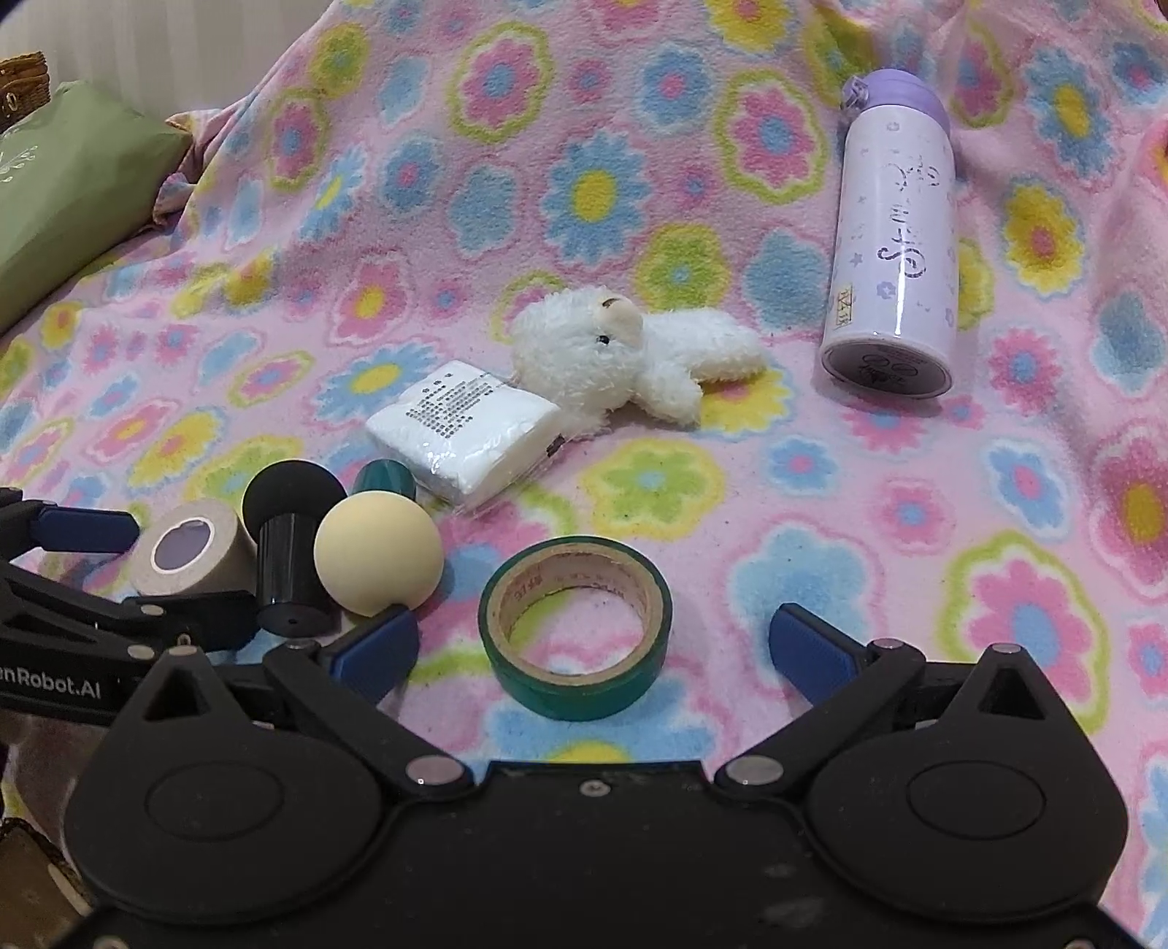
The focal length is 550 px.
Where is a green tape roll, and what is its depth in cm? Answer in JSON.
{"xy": [557, 565], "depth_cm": 14.7}
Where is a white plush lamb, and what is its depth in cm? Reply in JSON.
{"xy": [590, 354], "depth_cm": 19.9}
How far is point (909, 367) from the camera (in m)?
0.204
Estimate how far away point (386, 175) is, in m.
0.288
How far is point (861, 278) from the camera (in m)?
0.205
